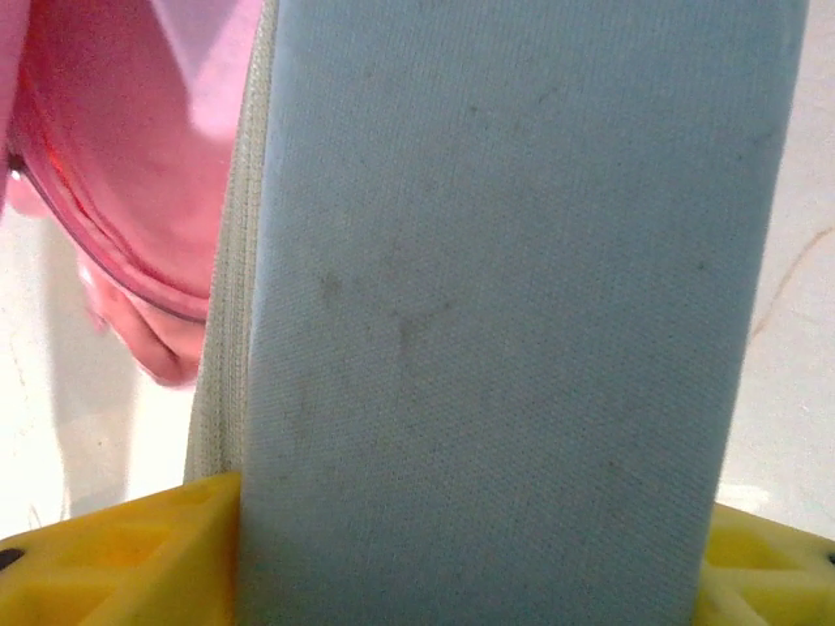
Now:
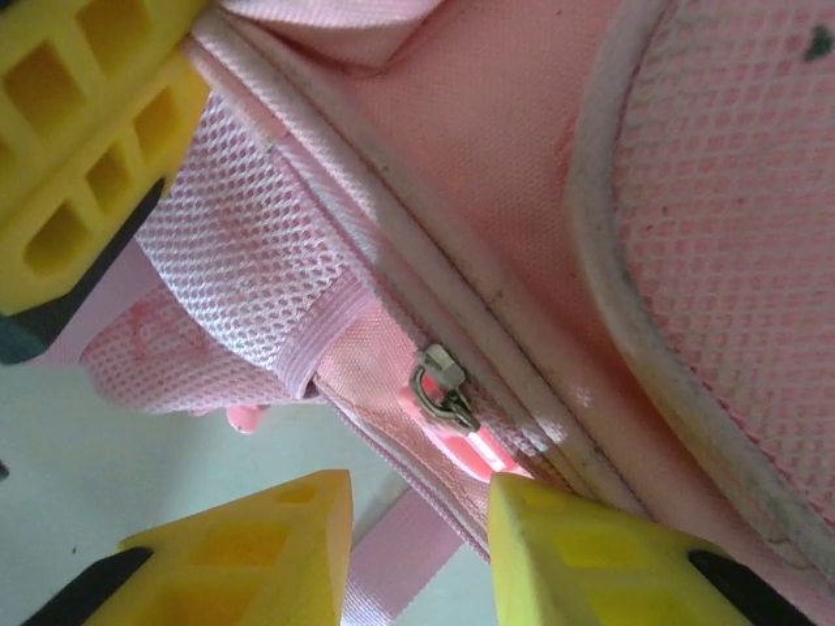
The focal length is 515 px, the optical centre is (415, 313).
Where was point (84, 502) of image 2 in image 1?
[99, 414]
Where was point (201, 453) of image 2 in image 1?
[132, 378]
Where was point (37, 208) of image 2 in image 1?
out of view
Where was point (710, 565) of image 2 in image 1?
on the gripper
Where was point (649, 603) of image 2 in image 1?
on the gripper
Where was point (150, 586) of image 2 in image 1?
on the gripper
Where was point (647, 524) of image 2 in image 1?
on the gripper
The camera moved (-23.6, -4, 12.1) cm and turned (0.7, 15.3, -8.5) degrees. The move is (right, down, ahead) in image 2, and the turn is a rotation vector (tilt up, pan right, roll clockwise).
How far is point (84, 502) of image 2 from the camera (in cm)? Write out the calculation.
Match in image 1: (99, 414)
Lens distortion: small
With the camera's turn undone = (99, 414) rotated by (-0.7, -15.3, 8.5) degrees = (-151, 375)
Shift in x = -151 − 84 = -235 px
Pixels from centre = -151 − 415 = -566 px
Depth = (focal length × move right − pixels from centre × move ahead) / shift = (515 × (-23.6) − (-566) × 12.1) / (-235) = (-12154 − (-6848.6)) / (-235) = -5305.4 / (-235) = 22.6 cm
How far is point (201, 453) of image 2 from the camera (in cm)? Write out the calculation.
Match in image 1: (132, 378)
Lens distortion: small
With the camera's turn undone = (132, 378) rotated by (-0.7, -15.3, 8.5) degrees = (-93, 336)
Shift in x = -93 − 201 = -294 px
Pixels from centre = -93 − 415 = -508 px
Depth = (focal length × move right − pixels from centre × move ahead) / shift = (515 × (-23.6) − (-508) × 12.1) / (-294) = (-12154 − (-6146.8)) / (-294) = -6007.2 / (-294) = 20.4 cm
